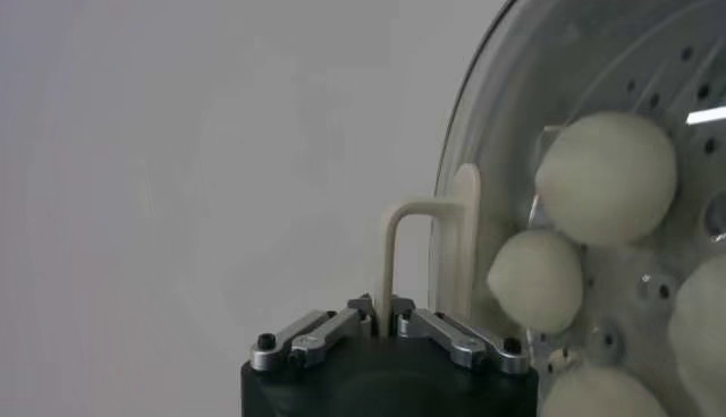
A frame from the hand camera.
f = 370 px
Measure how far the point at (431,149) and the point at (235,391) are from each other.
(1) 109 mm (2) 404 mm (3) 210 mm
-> 2
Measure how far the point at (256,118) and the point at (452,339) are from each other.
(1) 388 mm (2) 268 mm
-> 1
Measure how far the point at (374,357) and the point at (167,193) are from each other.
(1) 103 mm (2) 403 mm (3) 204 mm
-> 2
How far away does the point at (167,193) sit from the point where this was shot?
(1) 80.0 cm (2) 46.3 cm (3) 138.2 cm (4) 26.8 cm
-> 2
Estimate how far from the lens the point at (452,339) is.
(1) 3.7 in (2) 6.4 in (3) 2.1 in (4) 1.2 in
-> 2
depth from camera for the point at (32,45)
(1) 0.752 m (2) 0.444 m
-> 2
